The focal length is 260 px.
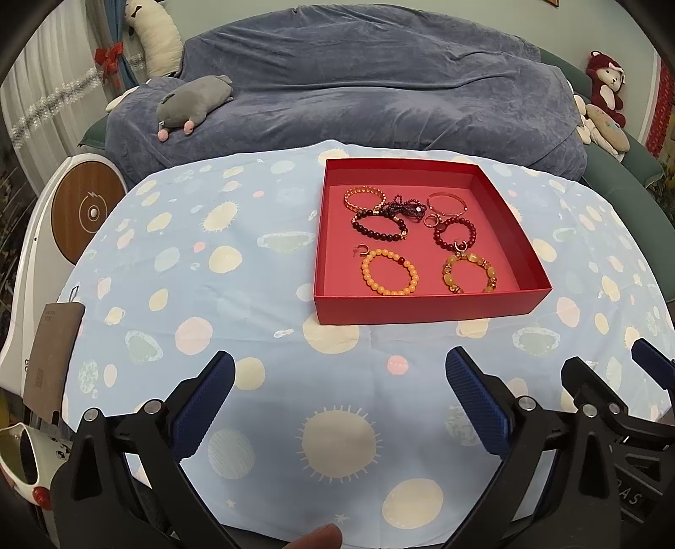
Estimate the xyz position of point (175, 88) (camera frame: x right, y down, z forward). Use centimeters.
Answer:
(-87.4, -99.8, 91.8)

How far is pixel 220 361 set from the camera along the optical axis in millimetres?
97

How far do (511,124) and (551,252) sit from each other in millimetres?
827

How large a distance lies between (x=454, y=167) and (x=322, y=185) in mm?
211

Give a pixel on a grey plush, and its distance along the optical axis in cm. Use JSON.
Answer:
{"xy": [191, 106], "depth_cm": 76.4}

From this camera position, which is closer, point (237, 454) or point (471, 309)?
point (237, 454)

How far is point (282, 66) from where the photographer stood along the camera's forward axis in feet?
3.115

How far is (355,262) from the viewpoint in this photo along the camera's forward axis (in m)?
0.294

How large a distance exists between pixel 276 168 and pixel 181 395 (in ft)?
1.453

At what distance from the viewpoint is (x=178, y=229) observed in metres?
0.353

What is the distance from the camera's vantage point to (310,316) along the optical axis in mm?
255

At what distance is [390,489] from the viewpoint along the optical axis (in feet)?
0.498

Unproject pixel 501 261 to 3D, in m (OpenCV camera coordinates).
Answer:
(0.209, -0.016, 0.284)

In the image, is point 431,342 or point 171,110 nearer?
point 431,342

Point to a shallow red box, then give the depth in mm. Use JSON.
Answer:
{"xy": [422, 311], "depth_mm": 224}

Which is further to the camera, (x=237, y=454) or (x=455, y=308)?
(x=455, y=308)

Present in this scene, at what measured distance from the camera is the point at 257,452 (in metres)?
0.175

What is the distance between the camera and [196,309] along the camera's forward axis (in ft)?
0.864

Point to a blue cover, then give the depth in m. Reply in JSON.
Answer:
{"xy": [358, 93], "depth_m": 0.871}

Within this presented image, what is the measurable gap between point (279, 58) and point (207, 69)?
46.2cm

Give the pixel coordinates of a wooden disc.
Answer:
[86, 211]
